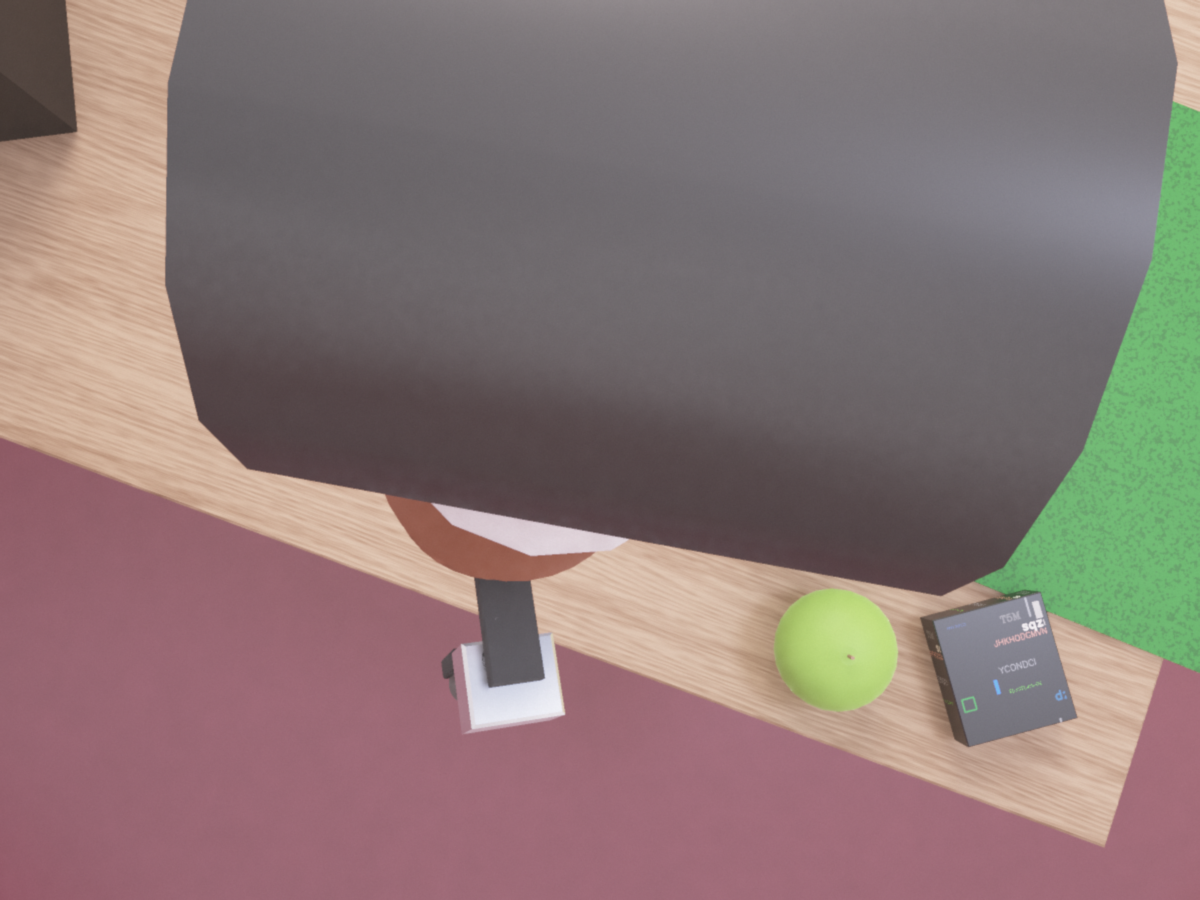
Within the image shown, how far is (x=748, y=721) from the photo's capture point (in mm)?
1614

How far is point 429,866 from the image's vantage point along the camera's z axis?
1.593 m

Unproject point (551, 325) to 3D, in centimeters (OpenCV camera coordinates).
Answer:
(-0.6, -1.5, 12.0)

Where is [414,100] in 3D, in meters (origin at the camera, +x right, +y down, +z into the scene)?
(-0.021, -0.040, 0.114)

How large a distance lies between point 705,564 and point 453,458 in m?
0.589

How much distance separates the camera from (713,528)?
0.477 ft

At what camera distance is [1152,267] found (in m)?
0.729

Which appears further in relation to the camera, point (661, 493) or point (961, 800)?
point (961, 800)

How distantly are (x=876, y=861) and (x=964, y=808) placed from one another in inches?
6.52

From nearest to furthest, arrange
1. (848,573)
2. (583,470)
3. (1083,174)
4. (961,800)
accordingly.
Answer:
(1083,174), (583,470), (848,573), (961,800)

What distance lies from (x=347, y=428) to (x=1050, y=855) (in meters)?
1.770

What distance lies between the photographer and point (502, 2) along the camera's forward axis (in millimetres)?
115

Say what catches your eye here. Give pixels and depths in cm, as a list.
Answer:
- box [998,667]: 67.8 cm

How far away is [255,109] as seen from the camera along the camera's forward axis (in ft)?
0.375

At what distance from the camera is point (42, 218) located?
73.3 cm

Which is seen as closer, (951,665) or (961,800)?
(951,665)

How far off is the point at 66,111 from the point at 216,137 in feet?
2.388

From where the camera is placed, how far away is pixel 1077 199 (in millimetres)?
113
